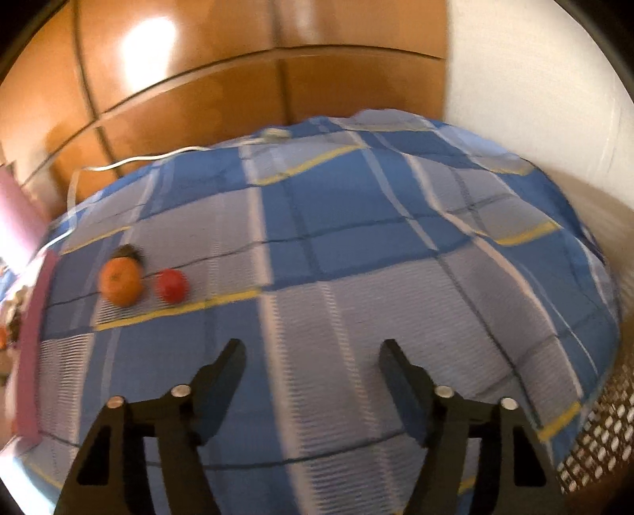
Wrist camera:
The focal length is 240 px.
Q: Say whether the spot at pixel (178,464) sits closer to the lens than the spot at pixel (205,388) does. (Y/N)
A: Y.
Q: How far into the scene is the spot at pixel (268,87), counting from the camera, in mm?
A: I'd estimate 350mm.
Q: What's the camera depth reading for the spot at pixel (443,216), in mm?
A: Around 201mm.
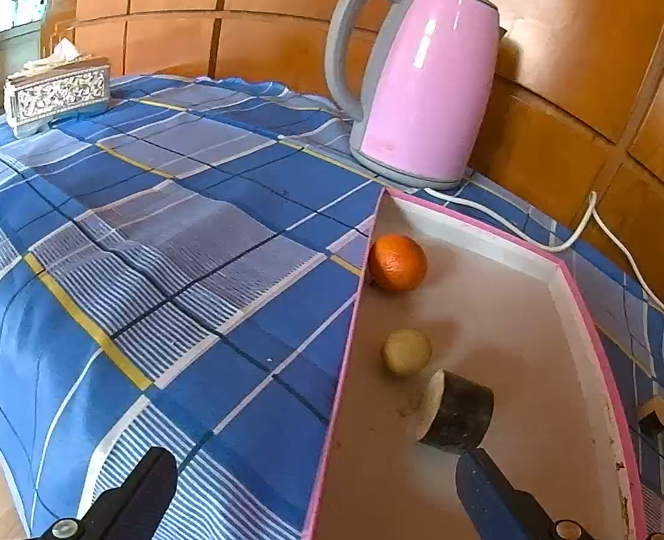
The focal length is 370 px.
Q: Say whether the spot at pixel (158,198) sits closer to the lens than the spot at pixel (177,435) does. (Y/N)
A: N.
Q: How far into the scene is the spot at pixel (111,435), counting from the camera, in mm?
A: I'd estimate 138mm.
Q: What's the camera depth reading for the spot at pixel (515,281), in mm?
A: Around 305mm.
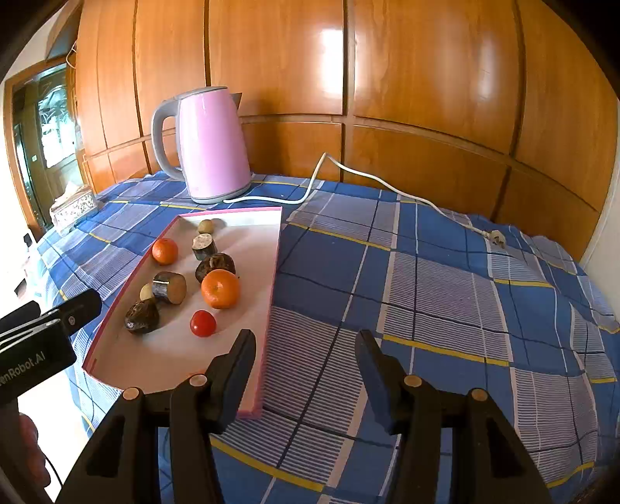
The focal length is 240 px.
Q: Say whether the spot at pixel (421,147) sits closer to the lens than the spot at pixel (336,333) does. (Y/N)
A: N.
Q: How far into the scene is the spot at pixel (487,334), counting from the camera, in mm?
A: I'd estimate 215mm.
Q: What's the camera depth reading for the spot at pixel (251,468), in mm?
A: Around 127mm.
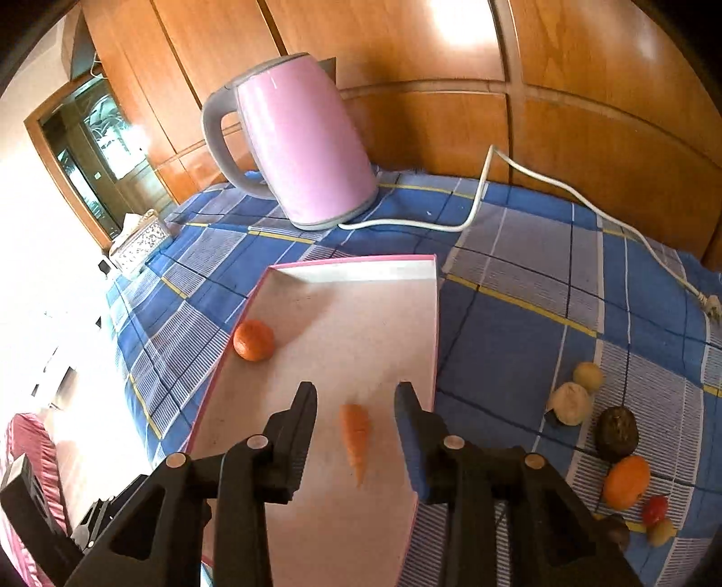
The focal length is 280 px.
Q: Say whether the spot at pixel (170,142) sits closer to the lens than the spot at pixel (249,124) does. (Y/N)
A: N.
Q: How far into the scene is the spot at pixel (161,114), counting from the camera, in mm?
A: I'd estimate 629mm.
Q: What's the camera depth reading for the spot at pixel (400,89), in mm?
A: Around 318mm.
